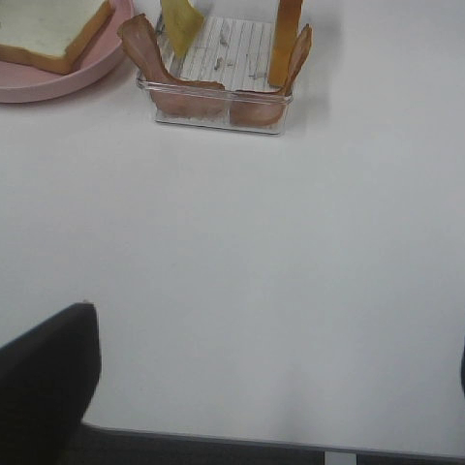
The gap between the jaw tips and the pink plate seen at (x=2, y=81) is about 445 mm.
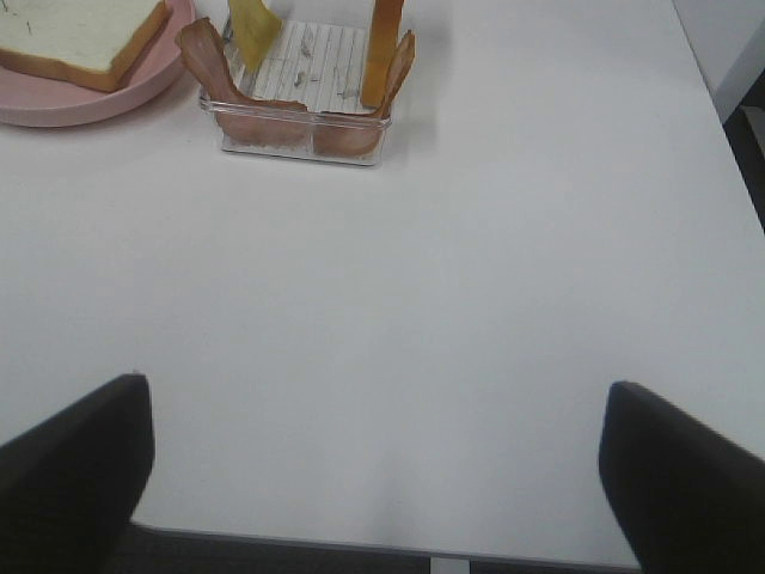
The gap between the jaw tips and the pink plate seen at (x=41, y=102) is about 441 mm.
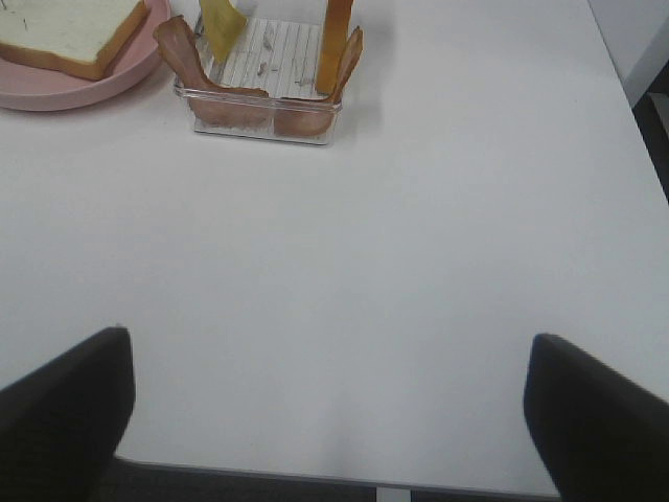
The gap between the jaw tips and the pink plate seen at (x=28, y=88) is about 445 mm.
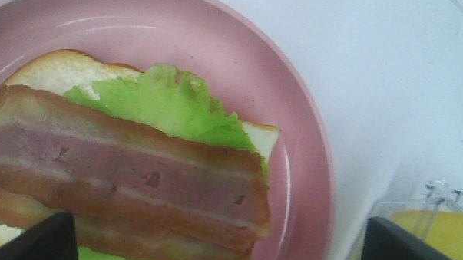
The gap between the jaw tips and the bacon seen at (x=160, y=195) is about 64 mm.
